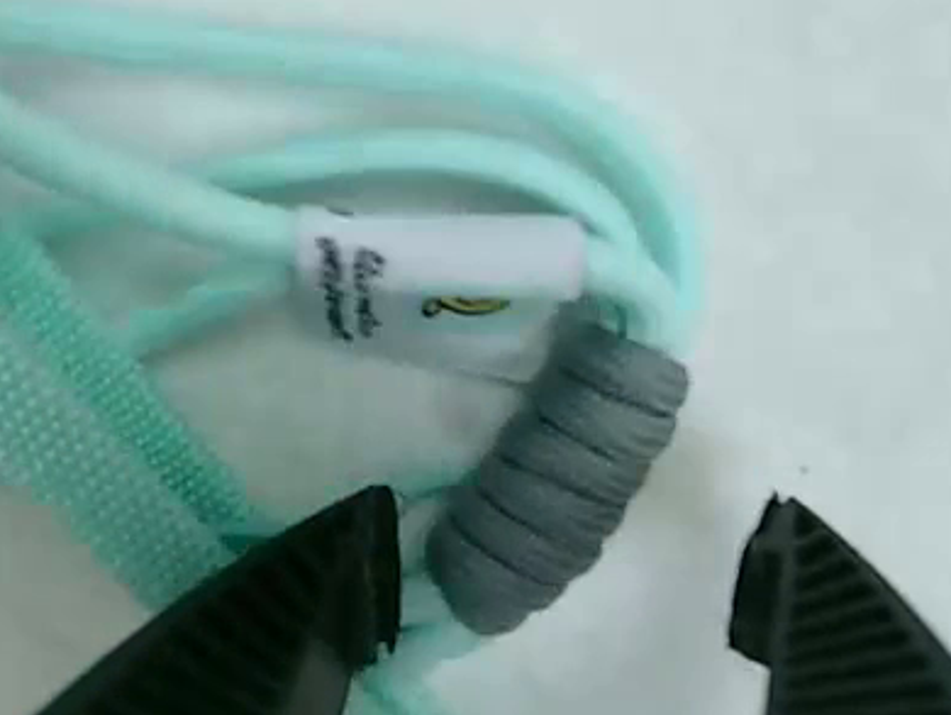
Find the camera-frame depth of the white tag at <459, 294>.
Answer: The depth is 12.7 cm.
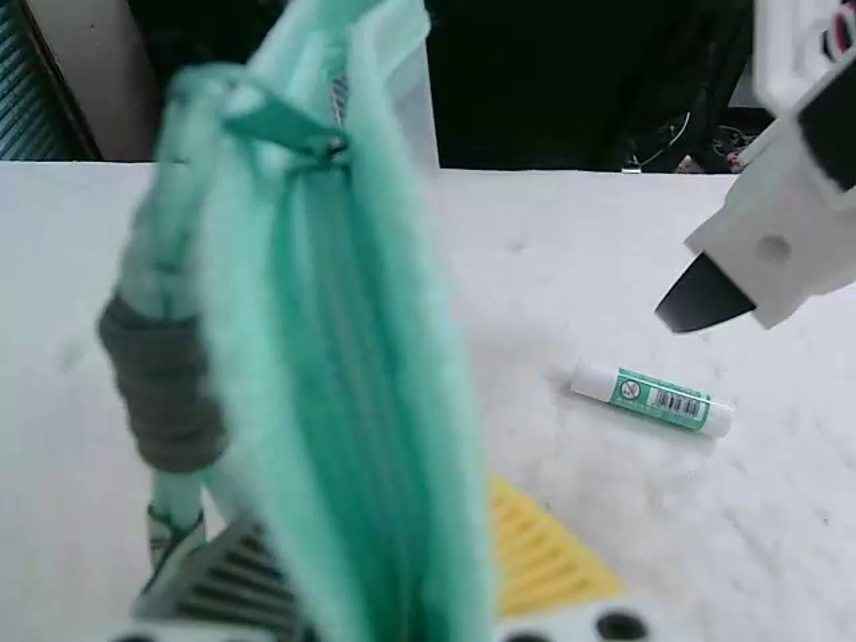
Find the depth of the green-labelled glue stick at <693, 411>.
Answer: The depth is 31.5 cm.
